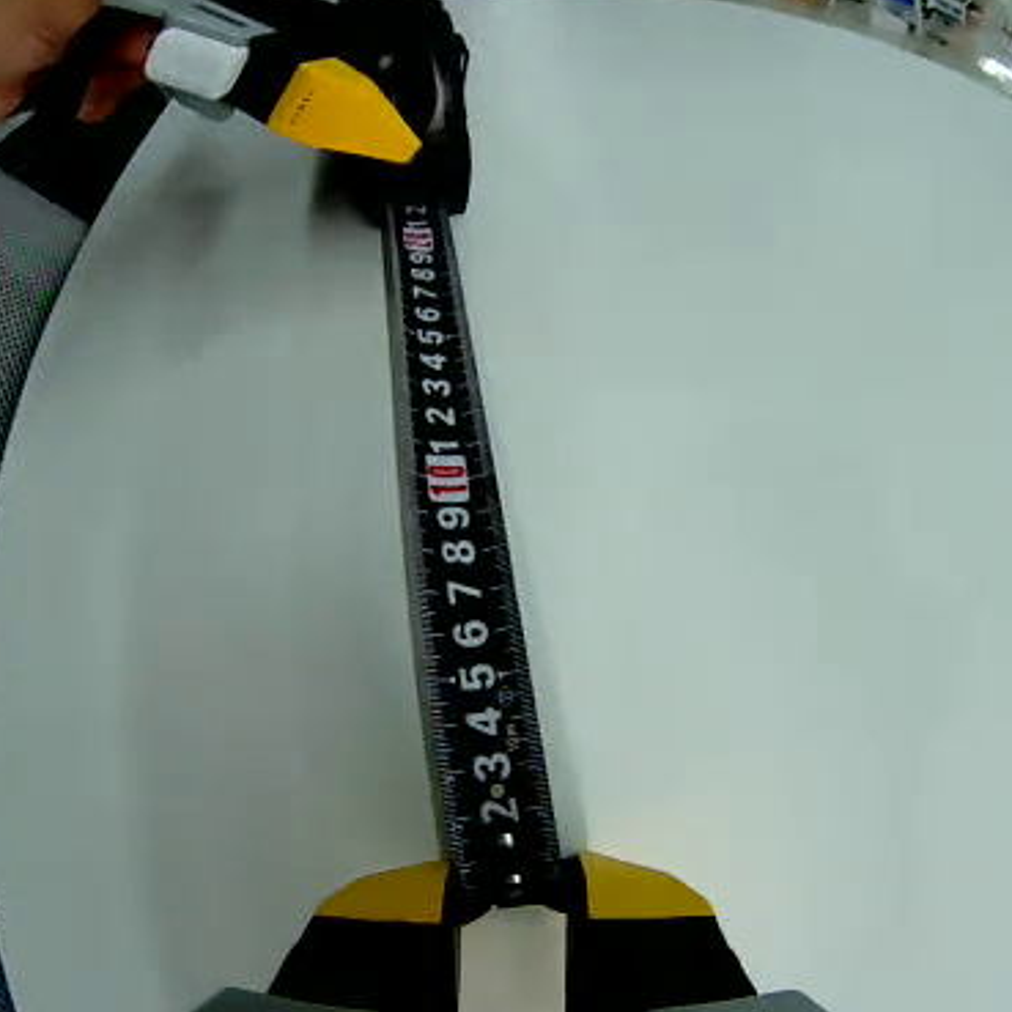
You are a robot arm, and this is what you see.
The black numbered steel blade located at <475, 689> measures 0.8 inches across.
